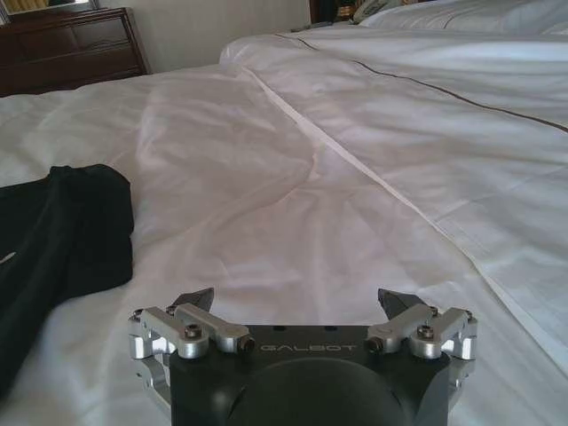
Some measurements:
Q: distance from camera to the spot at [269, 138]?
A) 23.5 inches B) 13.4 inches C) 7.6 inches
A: A)
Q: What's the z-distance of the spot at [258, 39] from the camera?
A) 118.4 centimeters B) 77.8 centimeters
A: A)
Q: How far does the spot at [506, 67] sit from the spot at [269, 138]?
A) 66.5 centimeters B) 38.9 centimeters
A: B)
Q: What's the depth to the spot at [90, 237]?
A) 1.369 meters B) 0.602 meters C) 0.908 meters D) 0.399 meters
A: D)
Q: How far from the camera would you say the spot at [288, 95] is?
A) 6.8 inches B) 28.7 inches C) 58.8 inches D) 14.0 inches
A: B)
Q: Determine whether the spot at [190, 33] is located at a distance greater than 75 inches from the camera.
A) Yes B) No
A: A)
